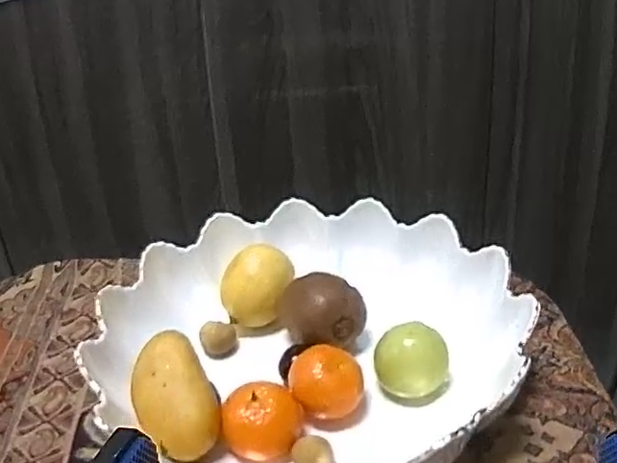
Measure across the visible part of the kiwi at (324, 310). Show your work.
True size ≈ 6.1 cm
Edges: (277, 306), (366, 315)
Size in pixels = √((366 - 277)² + (315 - 306)²) = 89 px
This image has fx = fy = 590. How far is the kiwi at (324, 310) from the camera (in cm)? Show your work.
Distance from the camera = focal length × true size / size in pixels = 590 × 6.1 / 89 = 40.4 cm
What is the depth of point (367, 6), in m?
0.735
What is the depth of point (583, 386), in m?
0.381
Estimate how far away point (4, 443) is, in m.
0.333
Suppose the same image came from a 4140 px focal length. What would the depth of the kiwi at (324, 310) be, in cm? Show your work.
Distance from the camera = focal length × true size / size in pixels = 4140 × 6.1 / 89 = 283.8 cm
